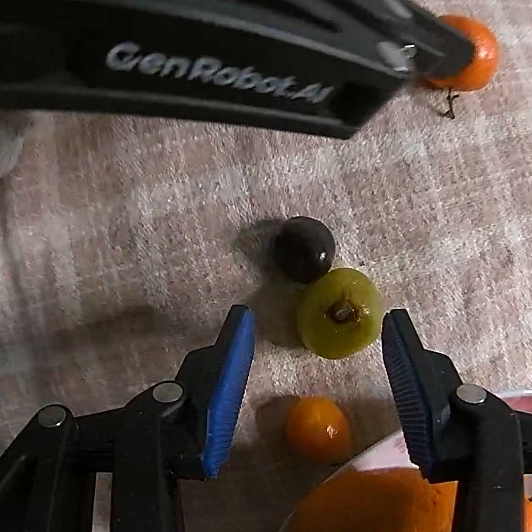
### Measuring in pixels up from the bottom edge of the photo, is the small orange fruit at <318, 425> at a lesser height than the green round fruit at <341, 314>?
yes

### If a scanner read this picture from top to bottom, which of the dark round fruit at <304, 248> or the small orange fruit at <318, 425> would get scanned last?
the small orange fruit

